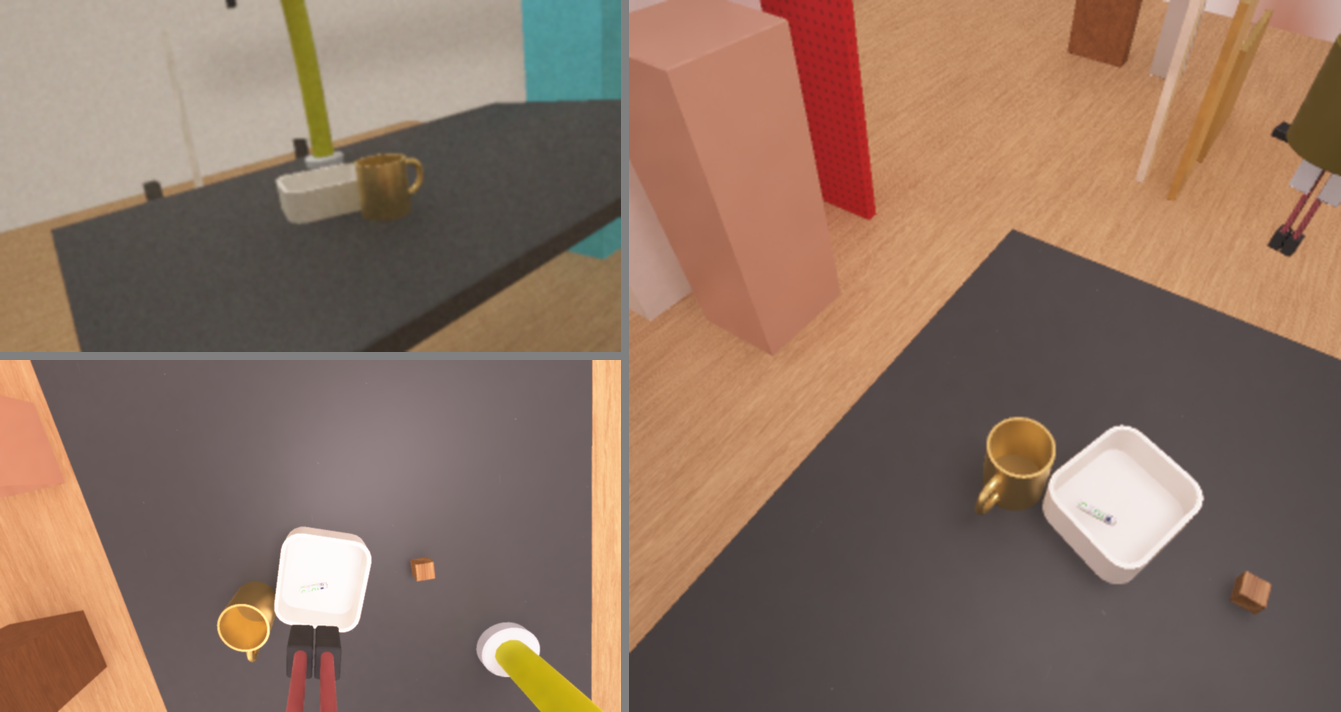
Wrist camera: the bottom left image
[request] Can you tell how far the tray near (x=321, y=568) is from the camera?
a. 281 mm
b. 451 mm
[reply] b
[request] What depth does the camera see the spot at pixel (x=165, y=405) at?
a. 408 mm
b. 1136 mm
c. 680 mm
d. 1896 mm
[reply] a
[request] How far does the battery near (x=313, y=587) lie from the point of view of this shot?
a. 448 mm
b. 893 mm
[reply] a
[request] Which one is deeper in the image, the cube near (x=422, y=569) or the spot at pixel (x=36, y=677)?
a. the spot at pixel (x=36, y=677)
b. the cube near (x=422, y=569)
[reply] a
[request] how about the mug near (x=248, y=621), is it farther than 230 mm from the camera
a. Yes
b. No
[reply] a
